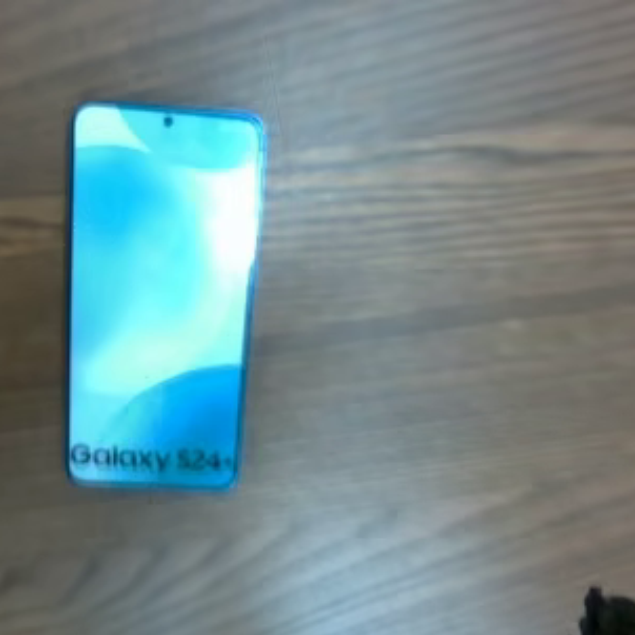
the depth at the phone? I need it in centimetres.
About 27 centimeters
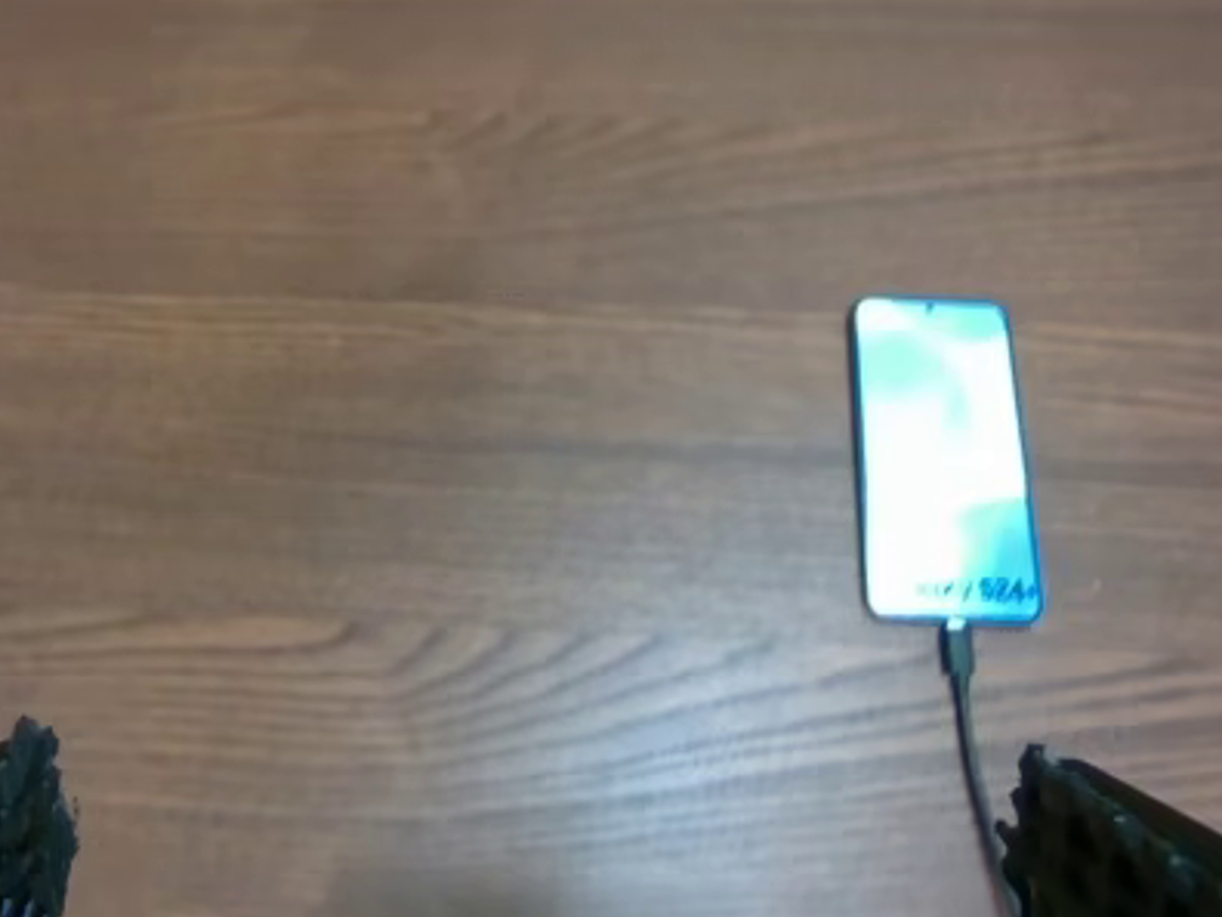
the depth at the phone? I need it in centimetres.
About 47 centimeters
